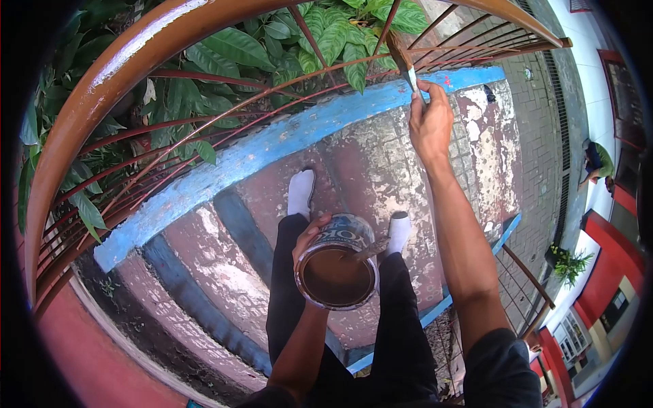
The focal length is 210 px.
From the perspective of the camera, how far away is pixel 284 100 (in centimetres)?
70.1

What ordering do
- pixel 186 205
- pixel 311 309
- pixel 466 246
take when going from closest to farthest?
pixel 466 246 → pixel 311 309 → pixel 186 205

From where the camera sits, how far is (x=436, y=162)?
302mm

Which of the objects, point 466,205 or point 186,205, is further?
point 186,205

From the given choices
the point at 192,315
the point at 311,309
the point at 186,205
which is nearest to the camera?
the point at 311,309

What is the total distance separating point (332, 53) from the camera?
48.6 cm

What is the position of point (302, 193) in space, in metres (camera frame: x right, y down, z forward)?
(-0.112, -0.033, 0.734)

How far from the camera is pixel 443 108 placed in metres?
0.280

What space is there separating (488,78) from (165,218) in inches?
81.04

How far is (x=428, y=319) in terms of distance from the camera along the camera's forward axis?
1255 mm

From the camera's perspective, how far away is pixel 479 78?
38.65 inches

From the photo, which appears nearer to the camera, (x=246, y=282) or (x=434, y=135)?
(x=434, y=135)

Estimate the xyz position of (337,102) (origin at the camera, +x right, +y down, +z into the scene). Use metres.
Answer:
(0.011, -0.375, 0.725)

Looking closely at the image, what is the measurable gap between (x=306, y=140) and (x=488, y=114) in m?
1.363

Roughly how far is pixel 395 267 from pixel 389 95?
725 mm

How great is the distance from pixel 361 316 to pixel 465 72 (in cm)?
162.8

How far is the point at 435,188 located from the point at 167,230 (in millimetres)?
976

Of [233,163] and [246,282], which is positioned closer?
[233,163]

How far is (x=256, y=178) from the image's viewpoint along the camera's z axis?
2.600ft

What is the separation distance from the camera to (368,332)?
1.126 m

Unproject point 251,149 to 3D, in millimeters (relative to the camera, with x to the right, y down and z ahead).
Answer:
(-283, -182, 665)

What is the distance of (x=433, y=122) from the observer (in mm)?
288

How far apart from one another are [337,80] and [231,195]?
70.4cm
